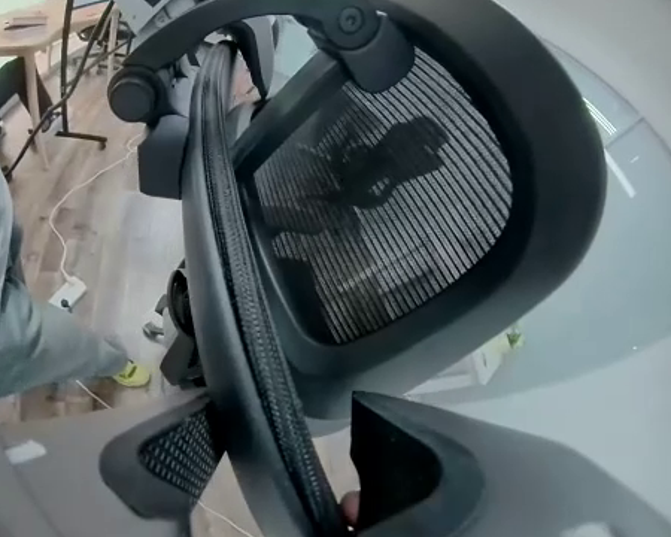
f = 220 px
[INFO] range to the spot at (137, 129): 43.7 inches
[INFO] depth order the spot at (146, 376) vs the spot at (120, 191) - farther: the spot at (120, 191)
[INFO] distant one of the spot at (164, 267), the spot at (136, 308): the spot at (164, 267)
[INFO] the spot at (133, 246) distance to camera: 32.5 inches
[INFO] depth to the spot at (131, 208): 35.1 inches
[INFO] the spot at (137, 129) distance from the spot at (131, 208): 31.5 inches
